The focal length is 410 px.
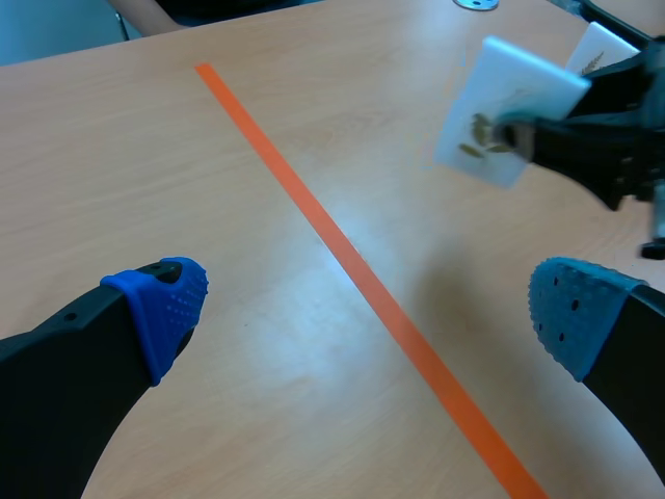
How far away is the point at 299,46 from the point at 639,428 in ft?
1.78

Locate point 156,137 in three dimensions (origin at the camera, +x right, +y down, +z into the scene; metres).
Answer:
(-0.181, -0.120, 0.409)

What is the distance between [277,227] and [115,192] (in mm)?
152

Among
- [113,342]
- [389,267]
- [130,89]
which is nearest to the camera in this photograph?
[113,342]

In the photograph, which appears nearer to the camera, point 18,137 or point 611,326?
point 611,326

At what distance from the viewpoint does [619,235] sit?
0.37 m

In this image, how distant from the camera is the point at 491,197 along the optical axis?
0.39 m

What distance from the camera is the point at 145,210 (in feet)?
1.17

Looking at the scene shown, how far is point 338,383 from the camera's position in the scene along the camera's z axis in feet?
0.92

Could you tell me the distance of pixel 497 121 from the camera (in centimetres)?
23.9

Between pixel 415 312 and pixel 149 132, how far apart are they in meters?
0.32

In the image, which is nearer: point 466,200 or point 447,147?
point 447,147

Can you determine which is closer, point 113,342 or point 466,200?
point 113,342

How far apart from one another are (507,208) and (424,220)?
0.274 feet

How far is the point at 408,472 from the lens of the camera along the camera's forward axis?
0.25 metres

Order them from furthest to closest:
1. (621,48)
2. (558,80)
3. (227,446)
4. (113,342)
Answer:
(621,48) → (227,446) → (558,80) → (113,342)

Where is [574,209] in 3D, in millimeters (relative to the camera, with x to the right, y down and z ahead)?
(226, -45, 385)

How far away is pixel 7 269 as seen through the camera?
12.45 inches

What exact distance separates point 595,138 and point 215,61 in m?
0.43

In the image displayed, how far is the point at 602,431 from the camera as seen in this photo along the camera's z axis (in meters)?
0.27

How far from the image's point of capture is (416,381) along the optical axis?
28.5cm

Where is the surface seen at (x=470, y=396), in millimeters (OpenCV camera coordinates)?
(93, 96, 281)

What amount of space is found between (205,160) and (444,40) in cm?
36.9
